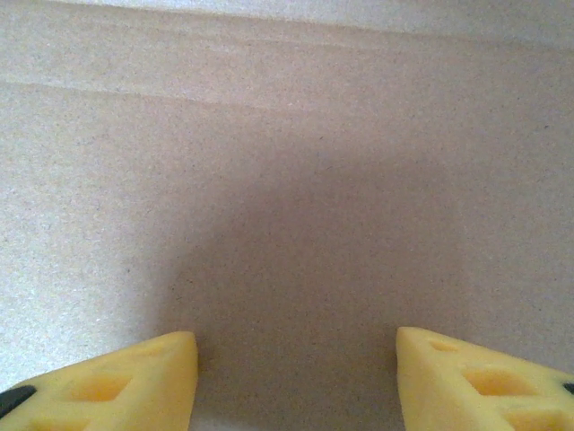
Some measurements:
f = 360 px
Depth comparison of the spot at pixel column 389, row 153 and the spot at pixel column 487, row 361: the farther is the spot at pixel column 389, row 153.
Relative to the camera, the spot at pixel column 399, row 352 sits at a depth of 0.088 m.
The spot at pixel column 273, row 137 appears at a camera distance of 0.098 m.
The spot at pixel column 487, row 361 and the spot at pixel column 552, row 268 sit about 0.043 m from each other.
